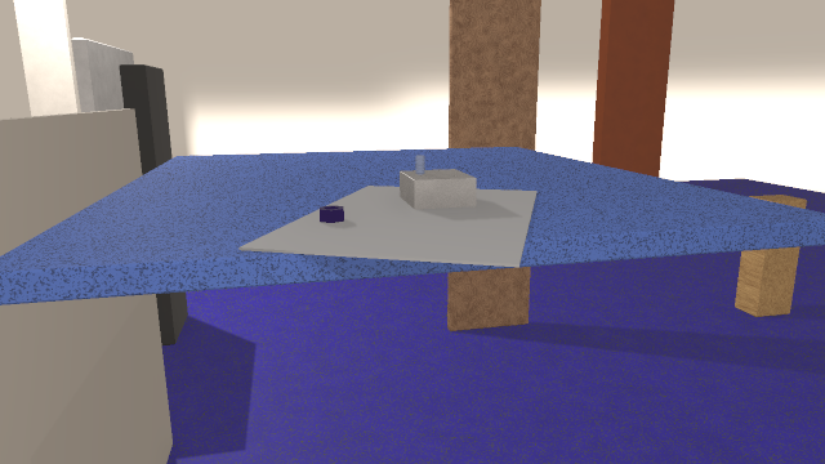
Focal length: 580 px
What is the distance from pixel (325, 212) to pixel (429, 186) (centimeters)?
13.5 centimeters

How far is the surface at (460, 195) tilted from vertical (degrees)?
0°

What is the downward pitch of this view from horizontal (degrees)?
13°

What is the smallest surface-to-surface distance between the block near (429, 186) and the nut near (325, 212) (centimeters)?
9.1 centimeters

